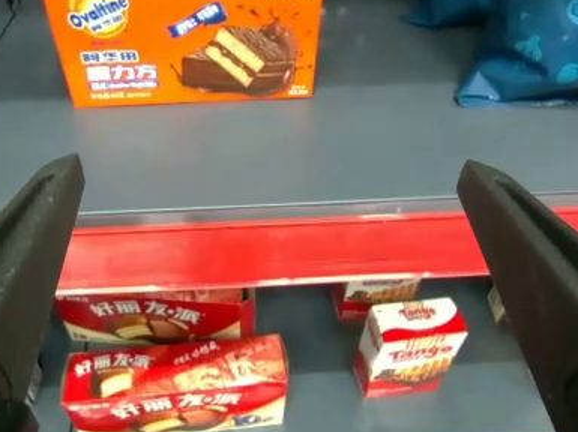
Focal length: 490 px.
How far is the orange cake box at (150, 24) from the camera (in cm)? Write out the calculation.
True size ≈ 18.5 cm
Edge pixels: (51, 27), (320, 19)
Size in pixels = √((320 - 51)² + (27 - 19)²) = 269 px
Depth = focal length × true size / size in pixels = 490 × 18.5 / 269 = 33.7 cm
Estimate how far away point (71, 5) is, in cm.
32.1
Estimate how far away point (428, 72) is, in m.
0.42
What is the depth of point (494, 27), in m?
0.38
